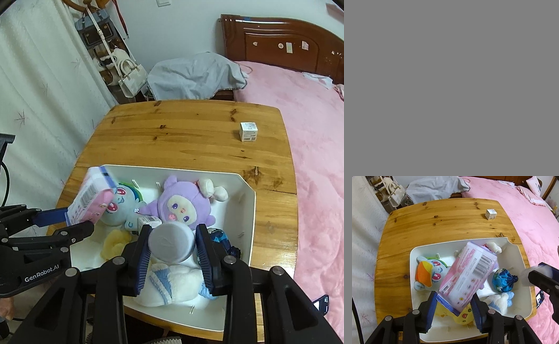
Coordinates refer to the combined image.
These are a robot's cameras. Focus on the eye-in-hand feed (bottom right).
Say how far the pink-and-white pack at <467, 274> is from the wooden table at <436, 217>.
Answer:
37.1cm
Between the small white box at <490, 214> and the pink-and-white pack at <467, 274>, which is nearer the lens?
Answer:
The pink-and-white pack
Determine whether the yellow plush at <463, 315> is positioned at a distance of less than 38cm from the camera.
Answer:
Yep
